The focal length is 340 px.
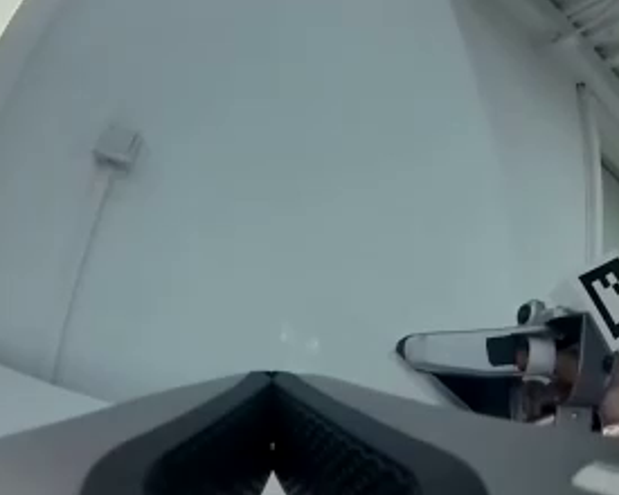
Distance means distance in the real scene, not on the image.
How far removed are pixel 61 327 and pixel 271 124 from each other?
0.663m

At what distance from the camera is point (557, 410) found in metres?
0.221

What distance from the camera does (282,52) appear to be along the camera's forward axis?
2.665 ft

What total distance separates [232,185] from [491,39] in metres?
1.292

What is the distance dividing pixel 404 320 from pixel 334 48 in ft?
2.600

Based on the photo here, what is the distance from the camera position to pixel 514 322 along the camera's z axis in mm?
1129

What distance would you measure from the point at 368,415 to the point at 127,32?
0.915 metres

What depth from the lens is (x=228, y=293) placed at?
738 mm

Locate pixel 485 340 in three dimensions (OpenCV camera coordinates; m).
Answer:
(0.123, 0.067, 0.228)

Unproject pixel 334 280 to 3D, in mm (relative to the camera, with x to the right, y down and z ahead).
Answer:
(61, 81, 844)

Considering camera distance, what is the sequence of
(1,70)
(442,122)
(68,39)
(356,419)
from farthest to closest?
(442,122) → (68,39) → (1,70) → (356,419)

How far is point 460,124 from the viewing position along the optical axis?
106.7cm

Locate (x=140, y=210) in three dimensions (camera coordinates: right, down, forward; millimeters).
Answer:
(-359, -75, 666)

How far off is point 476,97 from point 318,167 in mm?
734

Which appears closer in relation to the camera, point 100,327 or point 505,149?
point 100,327

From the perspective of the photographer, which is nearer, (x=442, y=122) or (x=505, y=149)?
(x=442, y=122)

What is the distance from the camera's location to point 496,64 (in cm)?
120.1

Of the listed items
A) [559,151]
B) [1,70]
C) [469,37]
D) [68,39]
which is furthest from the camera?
[559,151]

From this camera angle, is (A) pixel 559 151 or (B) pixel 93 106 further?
(A) pixel 559 151

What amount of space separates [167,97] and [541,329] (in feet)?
2.595

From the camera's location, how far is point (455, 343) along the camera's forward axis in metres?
0.235

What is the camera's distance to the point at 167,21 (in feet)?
2.262

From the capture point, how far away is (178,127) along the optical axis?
0.702 metres
